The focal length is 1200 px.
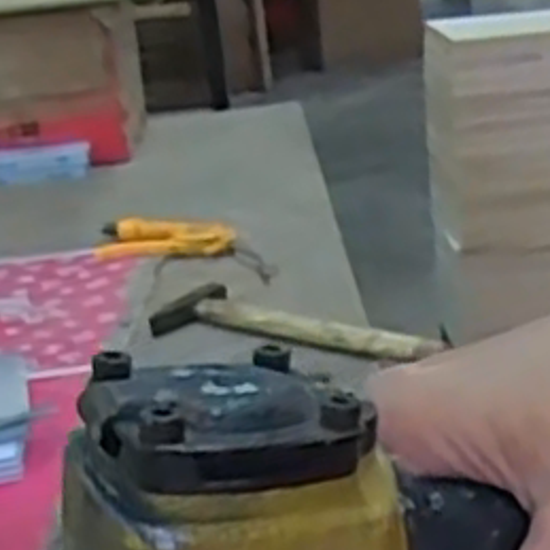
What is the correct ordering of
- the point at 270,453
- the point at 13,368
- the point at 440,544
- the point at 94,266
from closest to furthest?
the point at 270,453
the point at 440,544
the point at 13,368
the point at 94,266

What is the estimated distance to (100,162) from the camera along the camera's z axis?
1.453 metres

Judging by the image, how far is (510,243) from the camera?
3.126 ft

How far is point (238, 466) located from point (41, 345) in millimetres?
744

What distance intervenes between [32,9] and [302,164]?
38.4cm

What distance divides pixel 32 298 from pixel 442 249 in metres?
0.354

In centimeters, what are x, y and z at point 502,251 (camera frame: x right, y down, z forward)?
(18.3, -1.9, 95.7)

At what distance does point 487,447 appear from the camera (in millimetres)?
269

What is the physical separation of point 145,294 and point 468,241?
0.277 metres

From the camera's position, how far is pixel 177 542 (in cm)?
21.7

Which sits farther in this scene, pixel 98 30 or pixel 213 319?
pixel 98 30

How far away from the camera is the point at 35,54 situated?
1391mm

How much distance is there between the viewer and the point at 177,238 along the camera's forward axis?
1122 millimetres

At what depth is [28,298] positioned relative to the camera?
104.2 centimetres

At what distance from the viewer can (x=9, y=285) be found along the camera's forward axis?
1071 millimetres

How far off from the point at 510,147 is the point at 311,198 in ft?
1.008

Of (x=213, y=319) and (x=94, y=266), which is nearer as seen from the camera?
(x=213, y=319)

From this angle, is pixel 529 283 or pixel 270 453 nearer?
pixel 270 453

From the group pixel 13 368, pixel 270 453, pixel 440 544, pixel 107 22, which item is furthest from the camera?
pixel 107 22

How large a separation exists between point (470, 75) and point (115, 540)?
73.4cm

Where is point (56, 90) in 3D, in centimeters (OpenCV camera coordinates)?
(-25.6, -21.7, 141.7)

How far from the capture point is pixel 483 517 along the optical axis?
0.266 m

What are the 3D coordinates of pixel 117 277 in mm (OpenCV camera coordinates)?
(-139, 2, 1078)
